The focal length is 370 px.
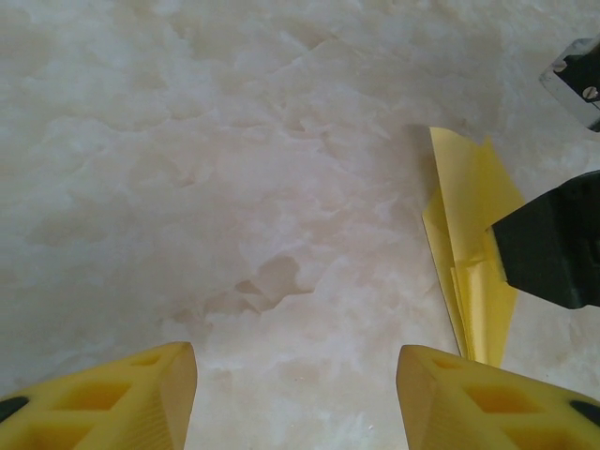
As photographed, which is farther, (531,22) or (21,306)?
(531,22)

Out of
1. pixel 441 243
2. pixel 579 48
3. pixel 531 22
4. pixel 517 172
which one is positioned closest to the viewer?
pixel 579 48

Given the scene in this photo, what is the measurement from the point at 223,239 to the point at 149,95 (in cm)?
10.2

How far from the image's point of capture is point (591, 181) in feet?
0.54

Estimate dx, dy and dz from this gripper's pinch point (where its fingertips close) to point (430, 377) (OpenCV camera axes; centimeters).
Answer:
(2.7, -0.4, -2.0)

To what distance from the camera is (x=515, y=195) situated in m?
0.30

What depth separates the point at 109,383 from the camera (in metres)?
0.07

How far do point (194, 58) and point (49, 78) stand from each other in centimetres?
8.7

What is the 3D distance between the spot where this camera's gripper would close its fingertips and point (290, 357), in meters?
0.12

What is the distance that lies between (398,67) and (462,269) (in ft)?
0.57

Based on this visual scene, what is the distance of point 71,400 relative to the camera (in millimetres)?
67

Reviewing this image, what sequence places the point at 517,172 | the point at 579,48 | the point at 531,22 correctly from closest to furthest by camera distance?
the point at 579,48 < the point at 517,172 < the point at 531,22

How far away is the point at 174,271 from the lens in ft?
0.65

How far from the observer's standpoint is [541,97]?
1.193 ft

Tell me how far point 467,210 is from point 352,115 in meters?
0.11

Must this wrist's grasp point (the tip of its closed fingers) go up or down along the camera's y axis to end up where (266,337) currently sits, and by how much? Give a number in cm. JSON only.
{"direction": "down", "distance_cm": 2.6}

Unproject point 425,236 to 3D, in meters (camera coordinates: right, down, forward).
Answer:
(0.093, 0.006, 0.260)

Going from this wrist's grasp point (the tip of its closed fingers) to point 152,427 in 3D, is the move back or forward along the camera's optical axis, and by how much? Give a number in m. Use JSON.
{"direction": "back", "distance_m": 0.026}

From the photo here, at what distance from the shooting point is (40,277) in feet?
0.58

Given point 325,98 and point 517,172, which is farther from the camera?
point 517,172

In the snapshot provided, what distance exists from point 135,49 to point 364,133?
16.4 centimetres

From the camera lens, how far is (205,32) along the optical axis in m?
0.26

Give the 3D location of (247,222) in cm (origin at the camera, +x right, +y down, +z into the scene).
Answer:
(-2.8, -0.3, 22.0)

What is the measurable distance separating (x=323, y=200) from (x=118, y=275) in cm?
12.9

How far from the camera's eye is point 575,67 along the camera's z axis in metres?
0.17

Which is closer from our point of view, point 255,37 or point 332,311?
point 332,311

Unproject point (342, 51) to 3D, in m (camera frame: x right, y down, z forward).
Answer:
(0.039, -0.141, 0.293)
